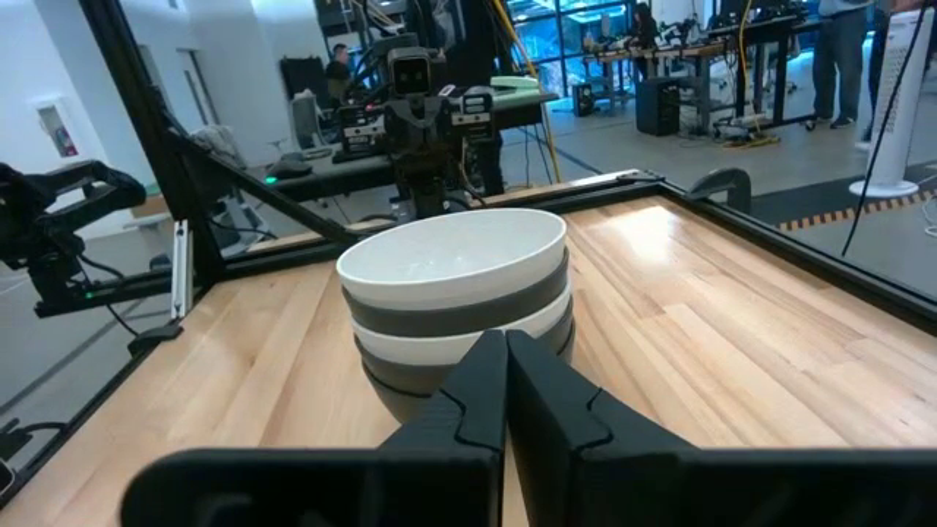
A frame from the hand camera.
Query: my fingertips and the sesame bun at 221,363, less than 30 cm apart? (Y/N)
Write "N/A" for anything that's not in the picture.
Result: N/A
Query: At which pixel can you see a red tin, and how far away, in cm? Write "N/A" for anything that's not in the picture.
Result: N/A
Query: Can the camera see the bowls right now? (Y/N)
Result: Y
